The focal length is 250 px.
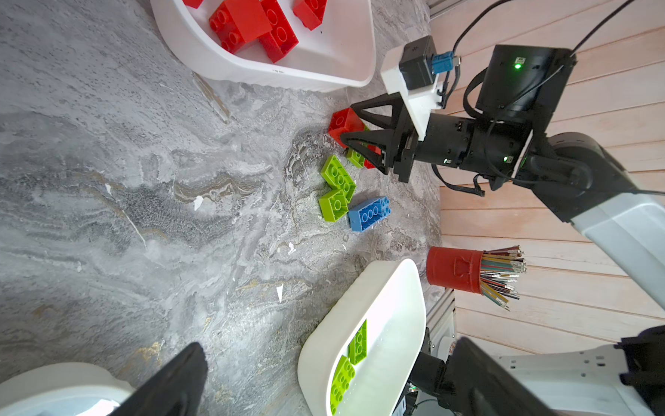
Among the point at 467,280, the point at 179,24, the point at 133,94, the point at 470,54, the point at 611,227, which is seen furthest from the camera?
the point at 470,54

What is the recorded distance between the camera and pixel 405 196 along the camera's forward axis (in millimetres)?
537

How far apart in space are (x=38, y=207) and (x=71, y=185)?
0.067 feet

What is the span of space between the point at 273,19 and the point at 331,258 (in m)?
0.274

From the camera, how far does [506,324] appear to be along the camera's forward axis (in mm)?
695

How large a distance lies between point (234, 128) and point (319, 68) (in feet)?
0.507

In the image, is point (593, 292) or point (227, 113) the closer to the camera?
point (227, 113)

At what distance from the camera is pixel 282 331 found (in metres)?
0.294

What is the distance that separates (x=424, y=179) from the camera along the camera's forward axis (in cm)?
61.1

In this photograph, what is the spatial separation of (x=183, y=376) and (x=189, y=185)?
17.7cm

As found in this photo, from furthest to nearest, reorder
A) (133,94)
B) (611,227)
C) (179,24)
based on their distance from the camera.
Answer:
(611,227) → (133,94) → (179,24)

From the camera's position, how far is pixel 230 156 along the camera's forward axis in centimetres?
24.8

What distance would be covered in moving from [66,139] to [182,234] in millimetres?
95

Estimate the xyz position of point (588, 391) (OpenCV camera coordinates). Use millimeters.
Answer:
(326, 218, 322)

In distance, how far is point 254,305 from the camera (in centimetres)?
26.7

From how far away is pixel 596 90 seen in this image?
1.732 ft

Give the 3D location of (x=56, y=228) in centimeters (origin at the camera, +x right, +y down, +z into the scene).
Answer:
(-18.1, 1.2, 16.0)

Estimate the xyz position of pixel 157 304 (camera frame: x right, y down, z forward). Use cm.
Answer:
(-14.3, 7.4, 20.1)

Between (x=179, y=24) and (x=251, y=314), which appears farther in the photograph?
(x=251, y=314)

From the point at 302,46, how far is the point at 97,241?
0.934 feet

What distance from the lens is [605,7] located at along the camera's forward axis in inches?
19.91

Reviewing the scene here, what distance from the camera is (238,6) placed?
0.718 ft

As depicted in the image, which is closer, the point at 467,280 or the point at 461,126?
the point at 461,126
